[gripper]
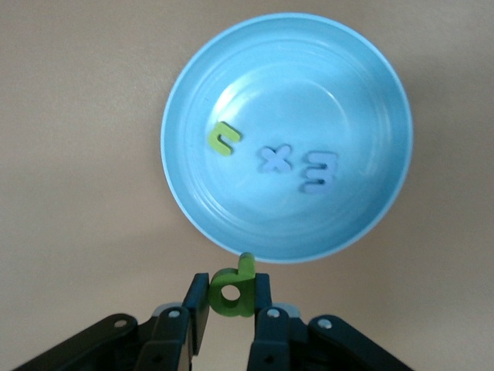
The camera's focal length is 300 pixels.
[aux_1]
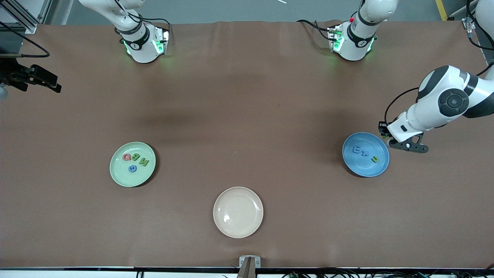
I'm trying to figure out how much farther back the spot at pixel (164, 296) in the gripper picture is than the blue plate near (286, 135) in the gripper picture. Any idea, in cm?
6.0 centimetres.
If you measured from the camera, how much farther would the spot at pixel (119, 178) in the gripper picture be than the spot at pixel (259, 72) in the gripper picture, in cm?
3.7 centimetres.
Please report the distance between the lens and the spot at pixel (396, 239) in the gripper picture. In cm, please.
28.6 centimetres.
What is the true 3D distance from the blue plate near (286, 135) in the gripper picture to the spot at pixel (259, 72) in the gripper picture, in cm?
5.6 centimetres.
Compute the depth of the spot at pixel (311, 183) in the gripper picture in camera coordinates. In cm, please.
26.2 centimetres.
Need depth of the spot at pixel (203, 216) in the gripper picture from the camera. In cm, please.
26.8 centimetres.
